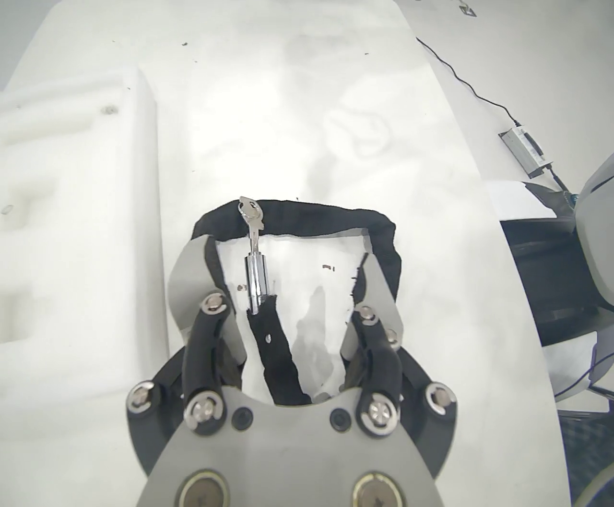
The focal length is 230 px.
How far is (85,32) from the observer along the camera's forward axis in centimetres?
28.4

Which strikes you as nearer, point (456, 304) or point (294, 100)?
point (456, 304)

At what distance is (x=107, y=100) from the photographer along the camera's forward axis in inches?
8.43

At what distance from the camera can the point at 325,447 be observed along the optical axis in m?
0.05

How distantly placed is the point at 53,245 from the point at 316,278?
0.701 ft

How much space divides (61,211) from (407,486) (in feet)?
0.87

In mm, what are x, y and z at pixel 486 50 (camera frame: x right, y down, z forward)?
(1330, -1425, 1409)

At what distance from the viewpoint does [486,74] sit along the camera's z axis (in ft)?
4.34

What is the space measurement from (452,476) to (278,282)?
213mm

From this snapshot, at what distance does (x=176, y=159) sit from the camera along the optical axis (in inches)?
9.22

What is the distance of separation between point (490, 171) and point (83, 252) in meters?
1.53

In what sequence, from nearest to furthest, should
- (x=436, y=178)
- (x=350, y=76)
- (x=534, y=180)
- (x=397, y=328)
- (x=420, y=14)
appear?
(x=397, y=328), (x=436, y=178), (x=350, y=76), (x=534, y=180), (x=420, y=14)

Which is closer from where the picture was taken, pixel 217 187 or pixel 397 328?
pixel 397 328

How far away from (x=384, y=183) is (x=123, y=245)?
25.1 centimetres

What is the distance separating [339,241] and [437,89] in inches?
11.30

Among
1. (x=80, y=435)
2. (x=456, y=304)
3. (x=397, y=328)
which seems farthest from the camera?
(x=456, y=304)

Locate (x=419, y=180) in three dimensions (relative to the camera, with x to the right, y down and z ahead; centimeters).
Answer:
(14.2, -8.7, 25.4)

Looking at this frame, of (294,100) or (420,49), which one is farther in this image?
(420,49)

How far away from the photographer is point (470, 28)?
4.829ft

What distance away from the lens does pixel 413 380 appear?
0.232 feet

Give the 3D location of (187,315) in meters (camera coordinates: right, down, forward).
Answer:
(-0.042, 0.023, 0.090)

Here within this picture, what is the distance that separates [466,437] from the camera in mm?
178

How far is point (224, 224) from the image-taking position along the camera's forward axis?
19.9cm
